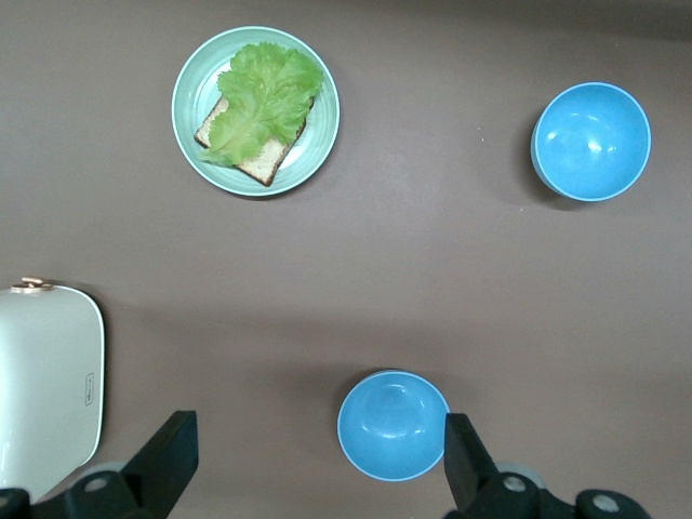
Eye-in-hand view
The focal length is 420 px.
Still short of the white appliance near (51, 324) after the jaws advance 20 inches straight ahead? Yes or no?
No
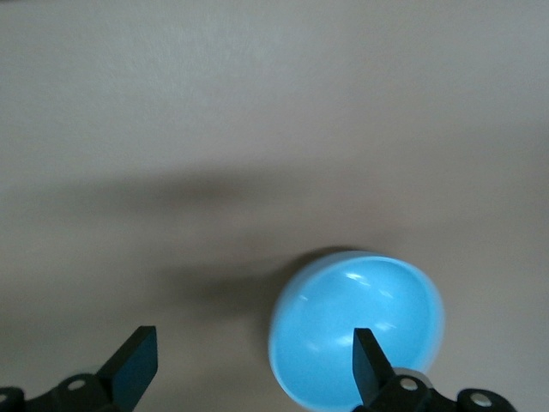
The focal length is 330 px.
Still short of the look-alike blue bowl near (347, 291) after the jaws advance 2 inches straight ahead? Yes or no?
Yes
